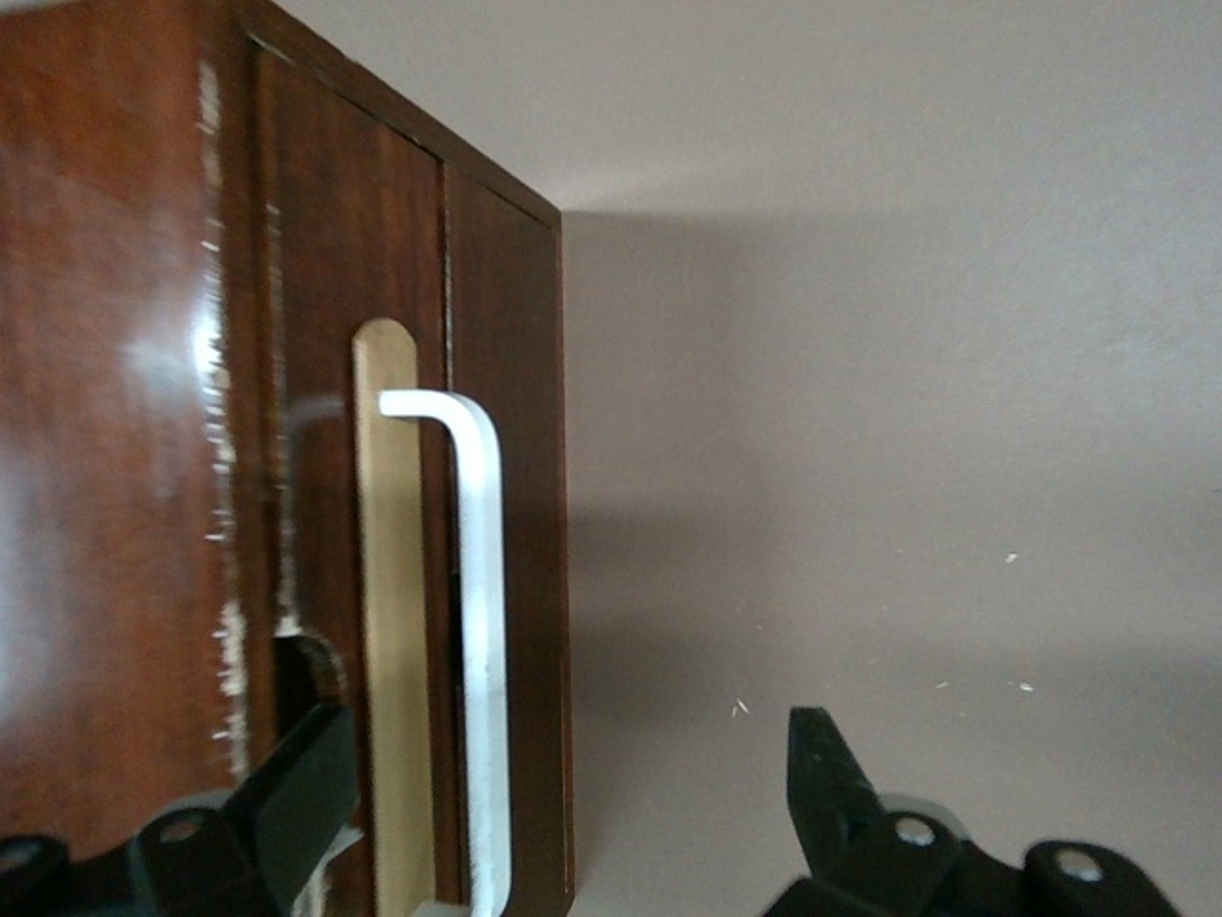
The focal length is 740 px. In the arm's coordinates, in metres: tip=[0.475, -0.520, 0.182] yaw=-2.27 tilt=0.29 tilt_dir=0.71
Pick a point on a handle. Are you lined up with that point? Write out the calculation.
Handle: at (478, 629)
Spot straight below the gripper: (711, 583)
Error right in the image ≈ -0.037 m
Error up in the image ≈ 0.017 m (as if seen from straight overhead; perspective puts the point's pixel below the landing spot)
Image right, in the arm's axes = (cos(yaw), sin(yaw)) = (cos(-2.27), sin(-2.27)) = (-0.644, -0.765)
Image up, in the arm's axes = (-sin(yaw), cos(yaw)) = (0.765, -0.644)
Move = error right × image right + error up × image up = -0.037 × (-0.644, -0.765) + 0.017 × (0.765, -0.644) = (0.037, 0.017) m
New position = tip + move = (0.475, -0.520) + (0.037, 0.017) = (0.512, -0.503) m
Distance to move = √(0.037² + 0.017²) = 0.041 m
Lined up (within 0.02 m)? 0.041 ≥ 0.02, so no
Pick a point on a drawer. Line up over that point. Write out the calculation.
Drawer: at (411, 610)
Spot straight below the gripper: (711, 583)
Error right in the image ≈ -0.059 m
Error up in the image ≈ 0.021 m (as if seen from straight overhead; perspective puts the point's pixel below the landing spot)
Image right, in the arm's axes = (cos(yaw), sin(yaw)) = (cos(-2.27), sin(-2.27)) = (-0.644, -0.765)
Image up, in the arm's axes = (-sin(yaw), cos(yaw)) = (0.765, -0.644)
Move = error right × image right + error up × image up = -0.059 × (-0.644, -0.765) + 0.021 × (0.765, -0.644) = (0.054, 0.032) m
New position = tip + move = (0.475, -0.520) + (0.054, 0.032) = (0.529, -0.488) m
Distance to move = √(0.054² + 0.032²) = 0.063 m
Lined up to begin with (within 0.02 m)? 0.063 ≥ 0.02, so no
